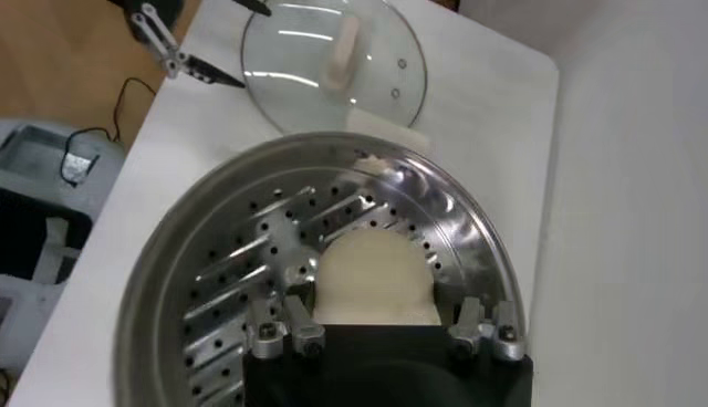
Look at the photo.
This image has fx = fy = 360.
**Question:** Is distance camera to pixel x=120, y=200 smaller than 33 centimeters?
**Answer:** no

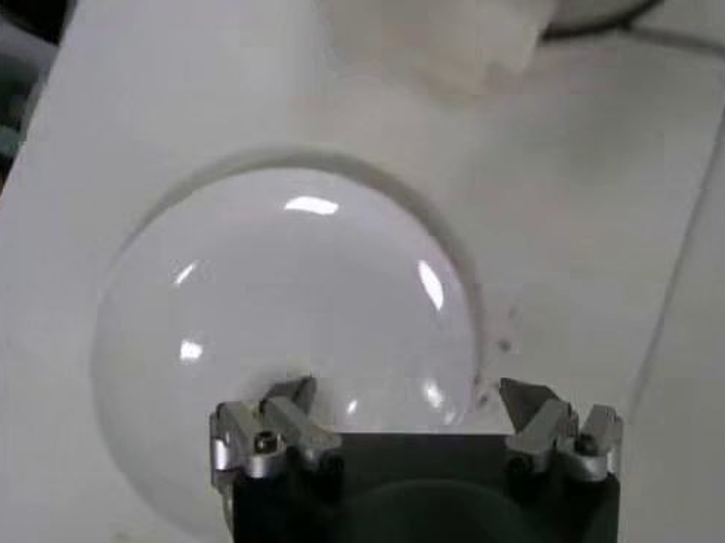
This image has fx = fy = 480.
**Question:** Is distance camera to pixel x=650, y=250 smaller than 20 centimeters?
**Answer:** no

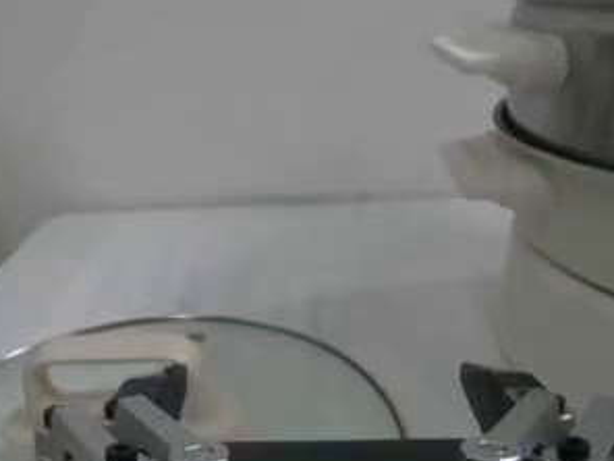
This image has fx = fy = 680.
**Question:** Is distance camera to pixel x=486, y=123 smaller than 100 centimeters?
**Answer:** yes

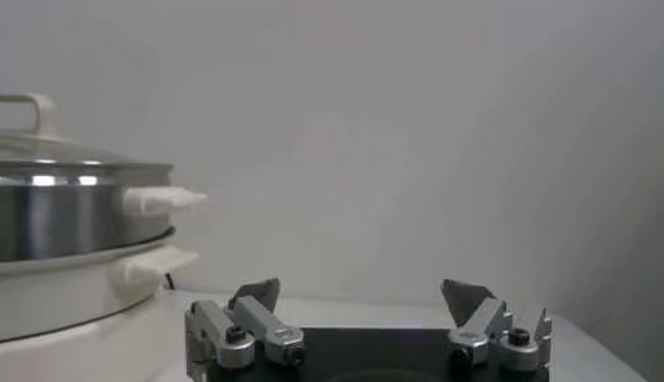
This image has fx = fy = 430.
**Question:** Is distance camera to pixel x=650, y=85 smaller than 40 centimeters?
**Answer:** no

